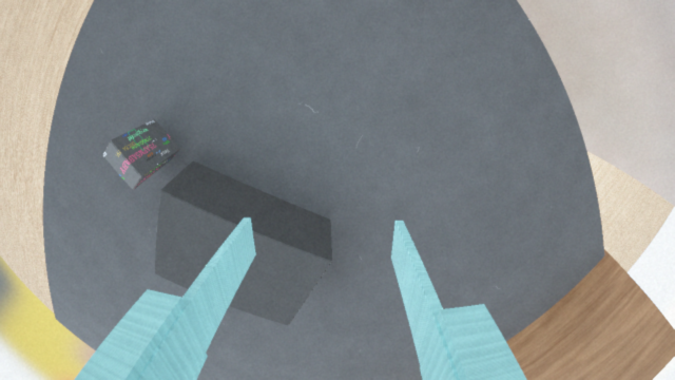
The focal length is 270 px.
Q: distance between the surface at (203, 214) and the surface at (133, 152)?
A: 6.9 cm.
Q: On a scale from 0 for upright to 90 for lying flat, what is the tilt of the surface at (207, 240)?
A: 90°.
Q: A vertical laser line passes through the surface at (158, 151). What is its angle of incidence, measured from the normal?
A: 90°.
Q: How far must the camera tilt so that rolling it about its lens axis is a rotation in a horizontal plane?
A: 27°.
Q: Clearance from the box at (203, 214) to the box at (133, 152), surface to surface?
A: 1.6 cm.
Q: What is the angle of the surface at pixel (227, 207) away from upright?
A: 0°.
